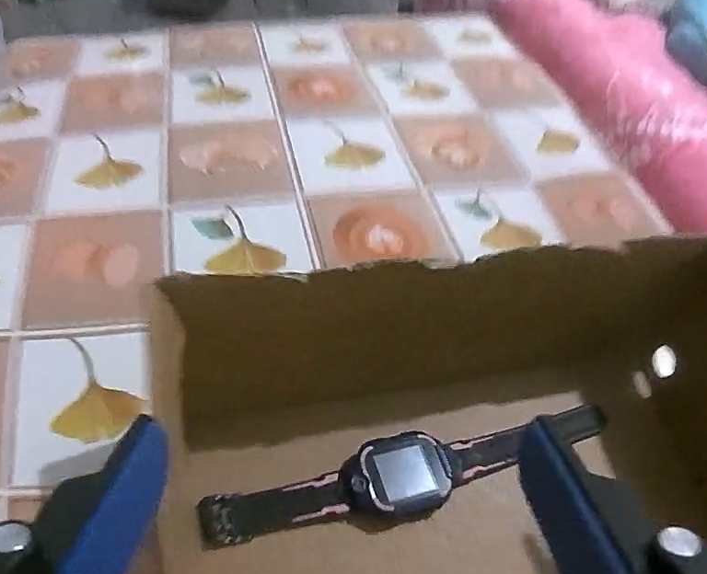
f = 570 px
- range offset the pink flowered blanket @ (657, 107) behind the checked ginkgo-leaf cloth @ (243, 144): 9.5 centimeters
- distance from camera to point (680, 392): 30.5 centimeters
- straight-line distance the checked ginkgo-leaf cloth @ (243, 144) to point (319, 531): 30.1 centimeters
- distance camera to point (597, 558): 7.3 centimeters
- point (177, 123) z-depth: 44.2 centimeters
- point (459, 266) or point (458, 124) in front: point (459, 266)
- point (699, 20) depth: 64.5 centimeters
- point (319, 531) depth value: 25.4 centimeters
